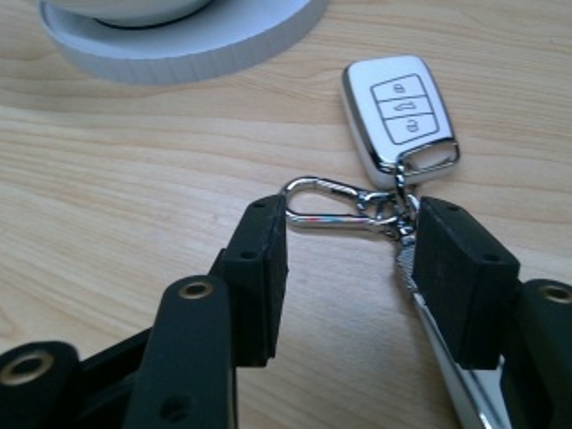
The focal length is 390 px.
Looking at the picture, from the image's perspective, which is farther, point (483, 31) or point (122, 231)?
point (483, 31)

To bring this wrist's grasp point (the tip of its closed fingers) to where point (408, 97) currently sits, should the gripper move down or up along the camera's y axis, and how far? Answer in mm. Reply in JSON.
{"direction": "up", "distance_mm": 54}

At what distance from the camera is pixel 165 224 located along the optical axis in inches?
6.03

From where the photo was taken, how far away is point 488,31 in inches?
7.84

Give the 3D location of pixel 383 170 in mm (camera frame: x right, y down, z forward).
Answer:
(36, -16, 139)

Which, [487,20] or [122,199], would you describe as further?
[487,20]

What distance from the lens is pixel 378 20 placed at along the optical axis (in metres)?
0.21

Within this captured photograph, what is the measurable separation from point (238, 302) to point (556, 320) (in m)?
0.05

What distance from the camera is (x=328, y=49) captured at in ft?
0.67

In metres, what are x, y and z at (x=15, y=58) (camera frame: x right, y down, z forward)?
(-0.149, -0.087, 0.227)

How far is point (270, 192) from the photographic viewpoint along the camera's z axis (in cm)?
15.6

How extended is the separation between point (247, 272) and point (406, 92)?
0.12 m

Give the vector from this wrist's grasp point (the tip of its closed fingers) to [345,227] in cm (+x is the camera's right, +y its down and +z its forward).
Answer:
(0.4, -0.2, 3.2)

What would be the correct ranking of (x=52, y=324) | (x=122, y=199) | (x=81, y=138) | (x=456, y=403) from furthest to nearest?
(x=81, y=138)
(x=122, y=199)
(x=52, y=324)
(x=456, y=403)

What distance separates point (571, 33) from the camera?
7.55 inches

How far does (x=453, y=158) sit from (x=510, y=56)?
0.290ft

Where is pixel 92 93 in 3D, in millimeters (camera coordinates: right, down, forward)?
(-97, -61, 203)

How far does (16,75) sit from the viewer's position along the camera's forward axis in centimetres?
21.8

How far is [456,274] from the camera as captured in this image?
7.5 centimetres

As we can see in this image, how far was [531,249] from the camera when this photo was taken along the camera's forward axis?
0.13 m

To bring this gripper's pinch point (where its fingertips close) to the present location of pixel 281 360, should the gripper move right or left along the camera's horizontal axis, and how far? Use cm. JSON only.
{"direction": "left", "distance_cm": 2.0}

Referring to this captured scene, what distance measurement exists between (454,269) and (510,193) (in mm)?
87

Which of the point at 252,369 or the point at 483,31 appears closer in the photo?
the point at 252,369

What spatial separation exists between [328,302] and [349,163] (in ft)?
0.20

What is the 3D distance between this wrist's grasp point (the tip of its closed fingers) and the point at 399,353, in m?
0.04

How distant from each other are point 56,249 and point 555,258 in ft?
0.59

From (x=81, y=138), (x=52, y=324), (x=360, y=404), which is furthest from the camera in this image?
(x=81, y=138)
